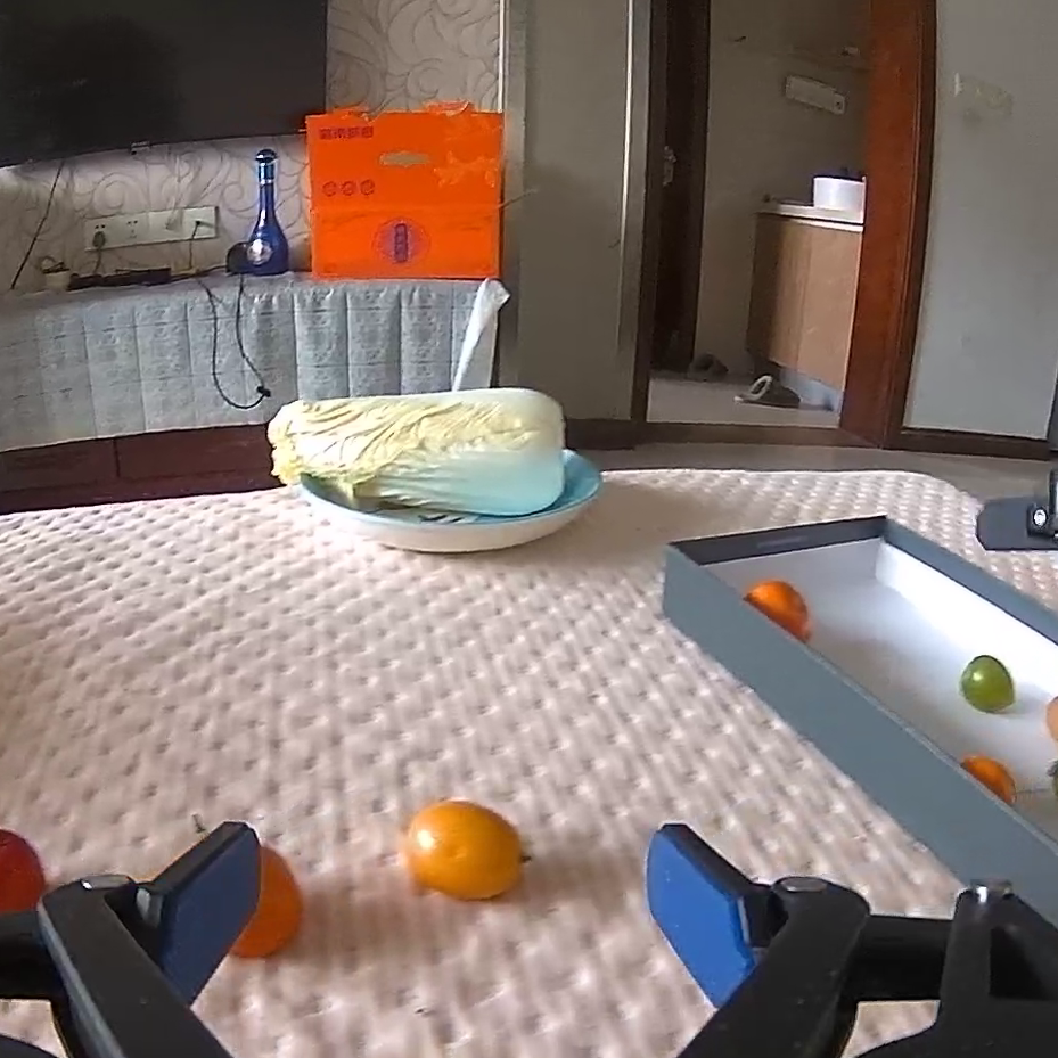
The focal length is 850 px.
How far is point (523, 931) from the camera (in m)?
0.265
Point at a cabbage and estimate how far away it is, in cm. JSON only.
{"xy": [419, 447], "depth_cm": 53.5}
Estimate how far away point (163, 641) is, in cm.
42.5
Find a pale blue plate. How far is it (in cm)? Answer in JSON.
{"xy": [579, 494], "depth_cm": 56.0}
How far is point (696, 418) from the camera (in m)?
2.782
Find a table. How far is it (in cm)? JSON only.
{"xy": [254, 657], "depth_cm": 41.5}
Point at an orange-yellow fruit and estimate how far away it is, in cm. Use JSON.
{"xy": [465, 847], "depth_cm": 26.7}
